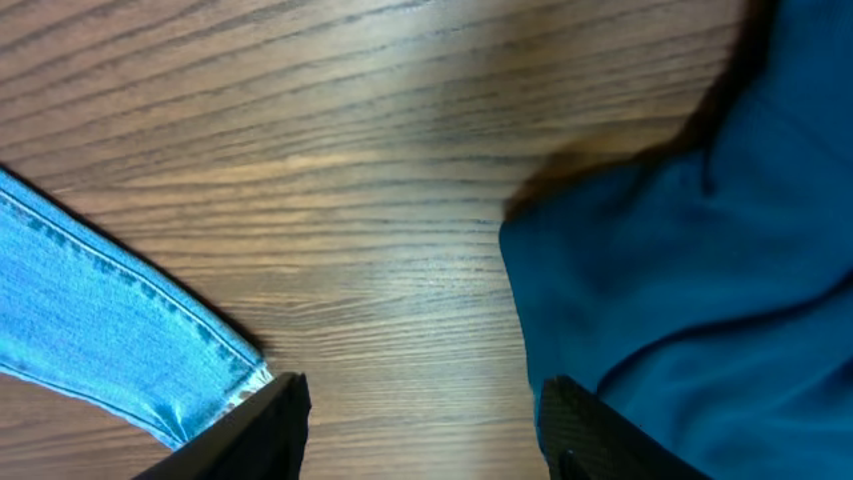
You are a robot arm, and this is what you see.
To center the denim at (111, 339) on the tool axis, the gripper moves 18.2 cm left and 8.6 cm down.
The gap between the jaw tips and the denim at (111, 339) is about 23.9 cm.
